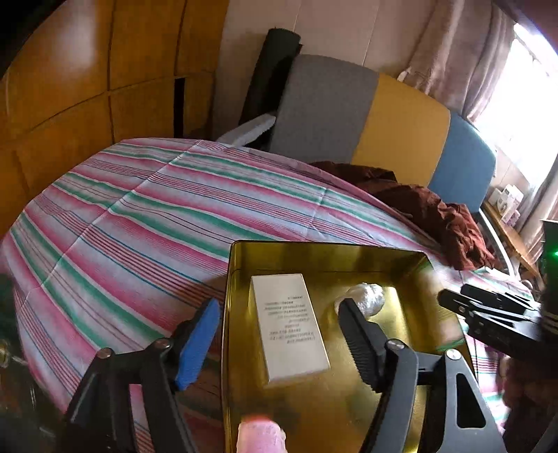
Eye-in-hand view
Seen from the camera, the white carton at (289, 324) lies at a depth of 167mm.
Seen from the camera, the point at (386, 326) lies at a depth of 232mm.
Seen from the camera, the point at (248, 391) lies at a depth of 164mm.
Seen from the camera, the point at (232, 218) lies at a depth of 321mm.
Seen from the camera, the point at (203, 133) lies at a depth of 1127mm.
